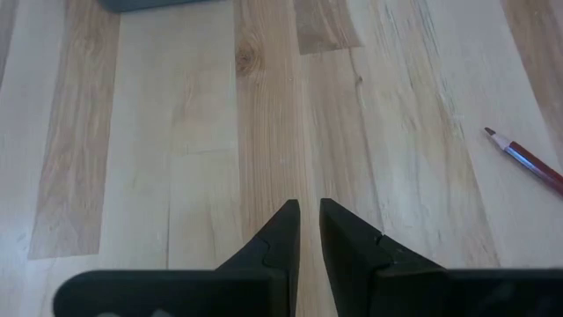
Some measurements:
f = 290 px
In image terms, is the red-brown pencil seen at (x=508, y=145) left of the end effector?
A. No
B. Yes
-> A. No
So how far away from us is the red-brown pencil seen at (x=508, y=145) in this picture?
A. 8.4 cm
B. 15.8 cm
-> B. 15.8 cm
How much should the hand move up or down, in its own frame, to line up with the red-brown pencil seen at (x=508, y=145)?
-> up by 0.7 cm
